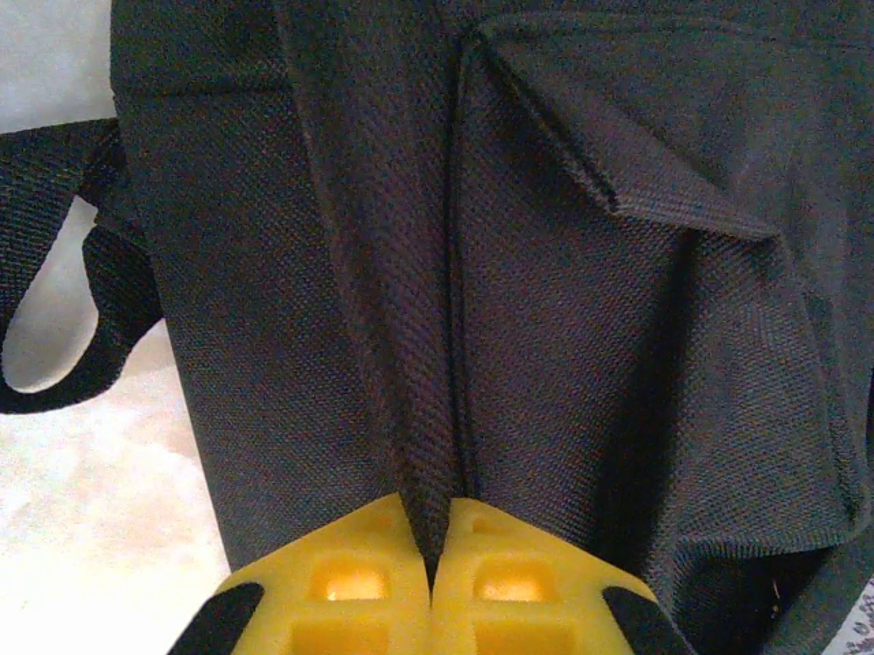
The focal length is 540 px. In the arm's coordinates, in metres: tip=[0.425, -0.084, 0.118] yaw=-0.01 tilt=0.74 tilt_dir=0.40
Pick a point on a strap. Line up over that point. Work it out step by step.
Strap: pixel (120, 289)
Spot straight below the gripper: (324, 458)
Offset right in the picture ≈ -0.030 m
Offset up in the picture ≈ 0.037 m
Picture right, in the arm's axes = (cos(yaw), sin(yaw)) = (cos(-0.01), sin(-0.01)) = (1.000, -0.010)
Picture up, in the arm's axes = (-sin(yaw), cos(yaw)) = (0.010, 1.000)
Move = offset right * picture right + offset up * picture up = -0.030 * (1.000, -0.010) + 0.037 * (0.010, 1.000) = (-0.030, 0.037) m
Goal = tip + move = (0.425, -0.084) + (-0.030, 0.037) = (0.395, -0.047) m
Length of the move = sqrt((-0.030)^2 + 0.037^2) = 0.048 m
Lined up before the move (within 0.02 m)? 0.048 >= 0.02, so no
